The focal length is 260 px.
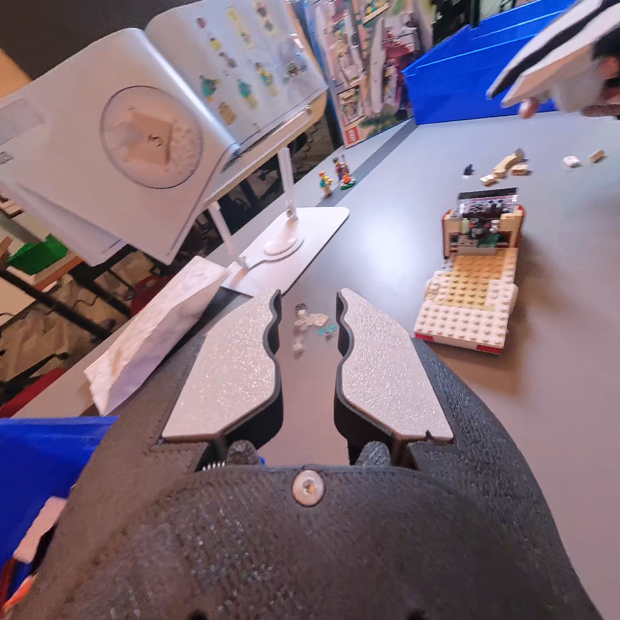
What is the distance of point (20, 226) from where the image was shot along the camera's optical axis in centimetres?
329.6

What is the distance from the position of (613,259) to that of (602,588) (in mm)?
238

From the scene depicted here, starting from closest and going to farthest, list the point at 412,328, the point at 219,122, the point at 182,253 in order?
the point at 412,328, the point at 219,122, the point at 182,253

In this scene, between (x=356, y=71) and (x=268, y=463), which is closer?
(x=268, y=463)

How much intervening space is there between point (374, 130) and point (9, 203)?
2563mm

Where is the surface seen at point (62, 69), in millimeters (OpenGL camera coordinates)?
(-205, 199, -215)

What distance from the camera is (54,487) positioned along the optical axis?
293 mm

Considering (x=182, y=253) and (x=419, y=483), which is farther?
(x=182, y=253)

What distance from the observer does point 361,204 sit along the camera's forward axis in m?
0.450

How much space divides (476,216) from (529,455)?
8.85 inches

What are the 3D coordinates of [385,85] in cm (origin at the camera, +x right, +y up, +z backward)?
(16.7, 49.4, -57.2)

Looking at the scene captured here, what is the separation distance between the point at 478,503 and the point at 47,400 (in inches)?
24.16

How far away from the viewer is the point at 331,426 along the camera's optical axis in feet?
0.747

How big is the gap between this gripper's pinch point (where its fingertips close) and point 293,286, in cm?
23.6

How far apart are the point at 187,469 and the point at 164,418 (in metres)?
0.016

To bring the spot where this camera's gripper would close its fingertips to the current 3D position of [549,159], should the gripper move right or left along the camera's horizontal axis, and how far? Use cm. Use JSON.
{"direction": "right", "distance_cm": 31.2}

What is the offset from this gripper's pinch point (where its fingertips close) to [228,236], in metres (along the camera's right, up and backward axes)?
(-0.119, 0.098, -0.239)

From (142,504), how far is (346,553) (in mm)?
39

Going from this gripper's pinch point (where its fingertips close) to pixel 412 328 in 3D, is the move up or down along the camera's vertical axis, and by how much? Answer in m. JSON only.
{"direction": "down", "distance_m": 0.028}

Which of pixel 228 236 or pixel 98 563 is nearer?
pixel 98 563

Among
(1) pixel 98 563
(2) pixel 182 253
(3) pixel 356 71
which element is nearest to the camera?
(1) pixel 98 563

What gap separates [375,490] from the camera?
50 millimetres

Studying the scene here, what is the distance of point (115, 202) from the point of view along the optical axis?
0.791 ft

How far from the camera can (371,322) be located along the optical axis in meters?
0.102

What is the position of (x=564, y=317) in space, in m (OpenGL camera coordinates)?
(0.207, -0.006, -0.212)

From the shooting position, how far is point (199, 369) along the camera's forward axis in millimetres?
80

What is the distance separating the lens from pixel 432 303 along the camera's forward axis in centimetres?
24.5
